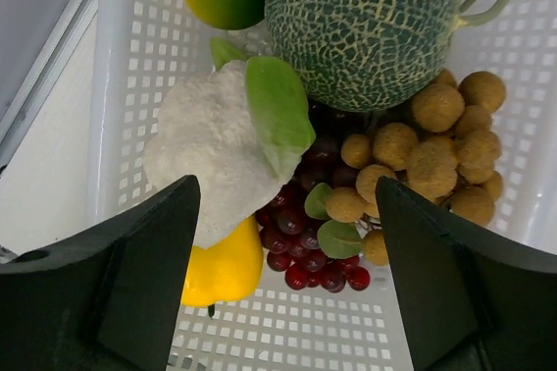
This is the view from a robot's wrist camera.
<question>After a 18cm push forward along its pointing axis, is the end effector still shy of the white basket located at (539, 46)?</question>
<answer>no</answer>
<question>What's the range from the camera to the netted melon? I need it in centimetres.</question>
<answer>17.5cm</answer>
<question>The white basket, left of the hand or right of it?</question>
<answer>right</answer>
